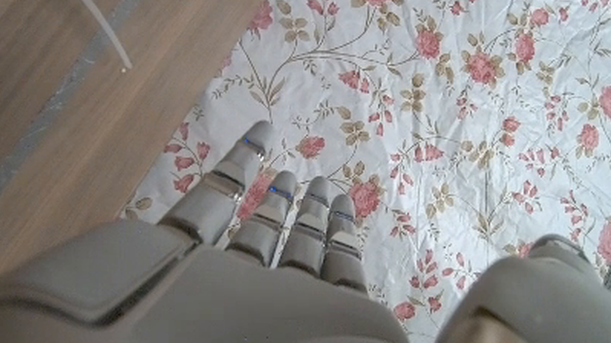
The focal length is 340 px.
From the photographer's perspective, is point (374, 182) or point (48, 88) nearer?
point (48, 88)

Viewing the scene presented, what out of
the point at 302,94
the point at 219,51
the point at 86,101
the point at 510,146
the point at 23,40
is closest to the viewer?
the point at 23,40

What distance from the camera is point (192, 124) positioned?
526mm

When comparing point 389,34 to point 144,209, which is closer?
point 144,209

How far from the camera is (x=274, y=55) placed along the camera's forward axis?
0.556m

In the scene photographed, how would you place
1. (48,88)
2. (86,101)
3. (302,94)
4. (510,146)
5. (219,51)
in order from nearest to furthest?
(48,88) < (86,101) < (219,51) < (302,94) < (510,146)

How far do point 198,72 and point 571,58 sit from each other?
71.3cm

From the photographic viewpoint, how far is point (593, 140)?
0.663 meters

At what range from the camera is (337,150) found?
567mm

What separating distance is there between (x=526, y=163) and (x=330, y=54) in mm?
421

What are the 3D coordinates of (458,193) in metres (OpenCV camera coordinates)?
(0.281, 0.038, 0.604)

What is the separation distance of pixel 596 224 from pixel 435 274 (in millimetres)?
379

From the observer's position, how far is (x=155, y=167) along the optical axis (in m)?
0.514

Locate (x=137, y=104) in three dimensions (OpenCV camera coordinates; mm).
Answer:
(-167, -60, 356)

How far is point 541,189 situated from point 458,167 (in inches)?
7.25

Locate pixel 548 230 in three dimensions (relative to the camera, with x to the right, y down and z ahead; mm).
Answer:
(476, 107, 628)

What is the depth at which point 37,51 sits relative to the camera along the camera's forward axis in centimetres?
21.0

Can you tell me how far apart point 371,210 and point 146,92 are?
0.369 meters

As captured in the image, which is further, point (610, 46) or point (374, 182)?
point (610, 46)

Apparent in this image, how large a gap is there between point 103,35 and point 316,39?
1.221ft

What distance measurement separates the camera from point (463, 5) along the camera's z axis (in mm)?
620

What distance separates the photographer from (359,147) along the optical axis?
57.3cm

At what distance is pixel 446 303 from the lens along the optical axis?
574 millimetres
